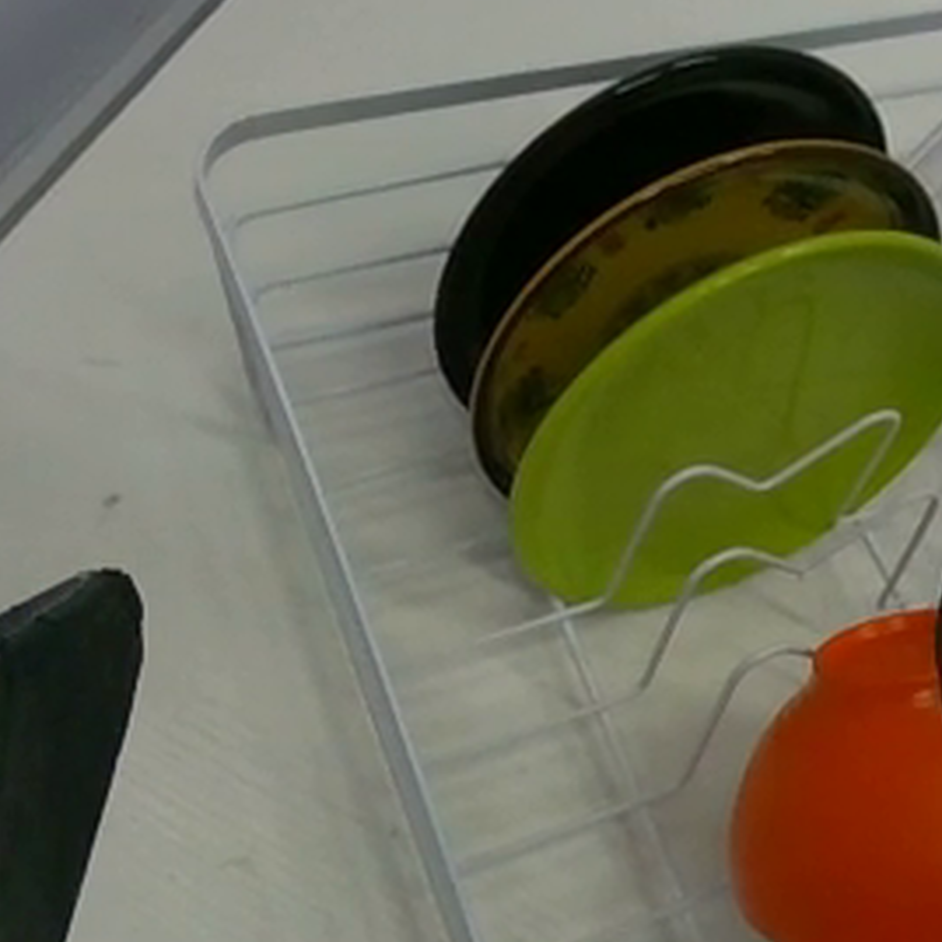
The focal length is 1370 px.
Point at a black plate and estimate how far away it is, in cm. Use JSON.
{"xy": [705, 103], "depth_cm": 36.1}
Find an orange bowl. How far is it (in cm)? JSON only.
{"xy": [852, 845], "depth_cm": 31.6}
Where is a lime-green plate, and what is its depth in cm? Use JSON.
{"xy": [807, 337], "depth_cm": 35.9}
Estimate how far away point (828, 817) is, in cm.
32.1
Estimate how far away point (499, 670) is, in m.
0.416
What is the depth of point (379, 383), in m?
0.453
